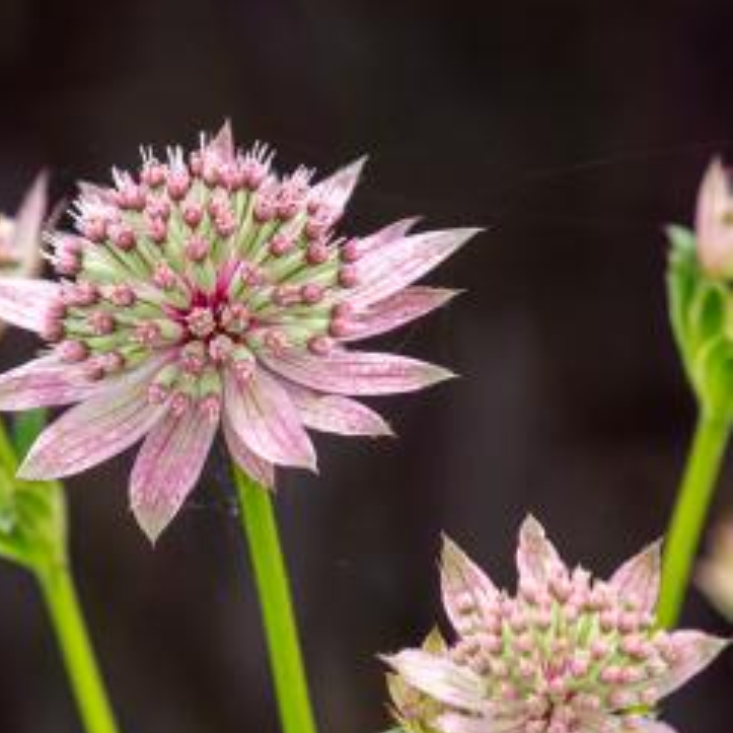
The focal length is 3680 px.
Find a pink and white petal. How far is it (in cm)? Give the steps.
Location: (357, 372)
Edges: (263, 360), (448, 378)
Apparent size = √((448 − 263)² + (378 − 360)²) = 186 px
True size ≈ 1.2 cm
Depth = focal length × true size / apparent size = 3680 × 1.2 / 186 = 23.7 cm
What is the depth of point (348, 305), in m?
0.230
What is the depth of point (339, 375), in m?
0.229
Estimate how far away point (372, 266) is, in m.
0.230
